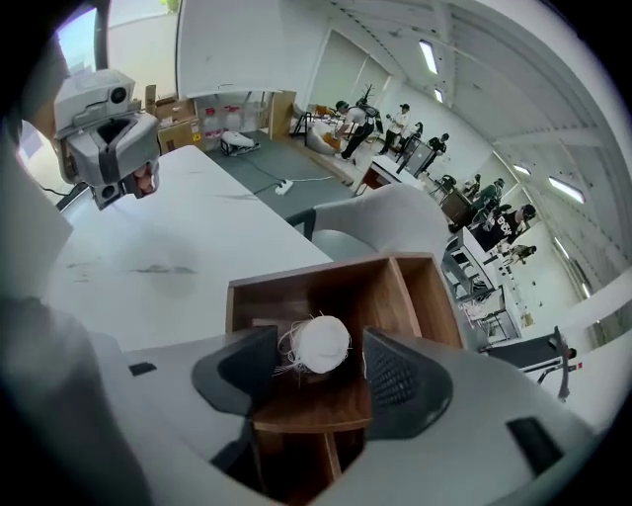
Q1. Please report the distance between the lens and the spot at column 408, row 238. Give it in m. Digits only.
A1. 0.457

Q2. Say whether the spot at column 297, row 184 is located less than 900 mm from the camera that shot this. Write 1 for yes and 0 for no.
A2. 0

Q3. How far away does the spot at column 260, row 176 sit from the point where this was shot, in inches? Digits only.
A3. 54.8

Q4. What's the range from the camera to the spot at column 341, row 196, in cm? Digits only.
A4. 158.8

